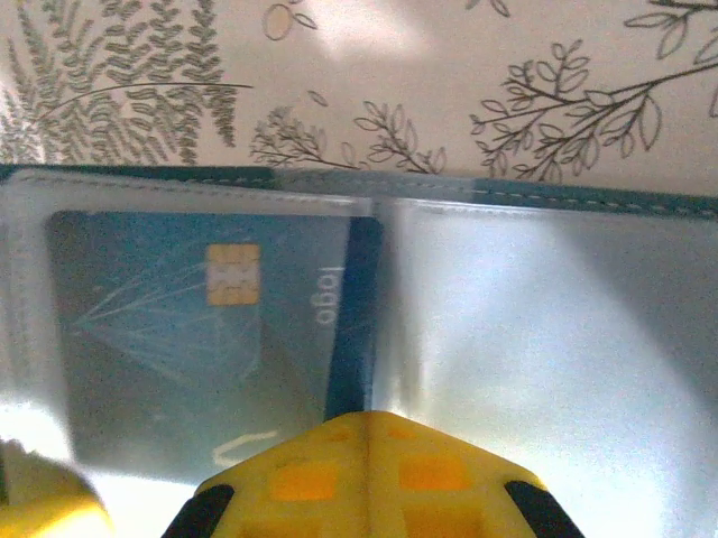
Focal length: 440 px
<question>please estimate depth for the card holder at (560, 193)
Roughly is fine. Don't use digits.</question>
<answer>seven centimetres</answer>
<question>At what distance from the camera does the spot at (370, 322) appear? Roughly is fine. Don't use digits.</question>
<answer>nine centimetres</answer>
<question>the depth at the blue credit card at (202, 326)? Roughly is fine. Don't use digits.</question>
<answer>nine centimetres</answer>
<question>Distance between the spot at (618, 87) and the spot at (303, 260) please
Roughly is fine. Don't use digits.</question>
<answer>six centimetres</answer>
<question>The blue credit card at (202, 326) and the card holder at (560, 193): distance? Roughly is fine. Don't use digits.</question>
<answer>seven centimetres</answer>
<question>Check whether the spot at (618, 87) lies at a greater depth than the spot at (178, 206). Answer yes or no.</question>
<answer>no</answer>
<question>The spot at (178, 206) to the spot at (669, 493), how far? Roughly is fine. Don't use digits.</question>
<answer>ten centimetres</answer>
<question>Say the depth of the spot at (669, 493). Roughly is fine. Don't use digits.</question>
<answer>seven centimetres</answer>
